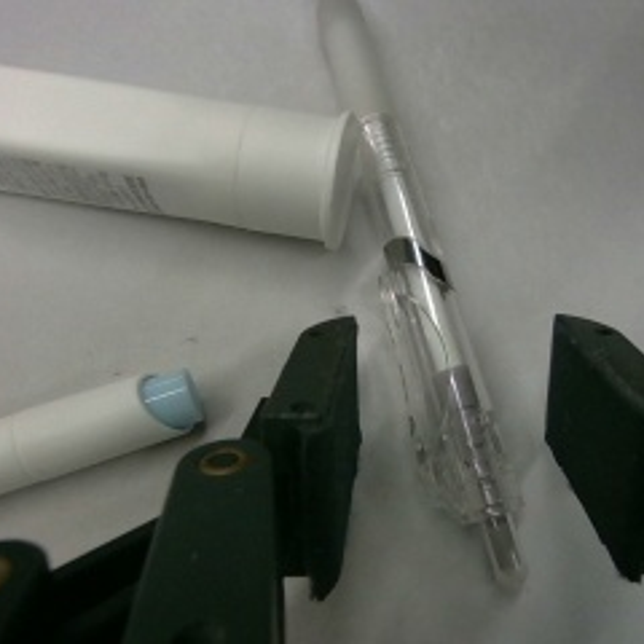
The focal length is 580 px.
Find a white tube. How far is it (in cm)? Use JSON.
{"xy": [108, 148], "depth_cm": 10.7}
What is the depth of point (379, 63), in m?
0.15
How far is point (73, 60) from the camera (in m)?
0.14
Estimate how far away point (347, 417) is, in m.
0.08
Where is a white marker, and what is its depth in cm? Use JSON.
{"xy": [12, 449], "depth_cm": 9.6}
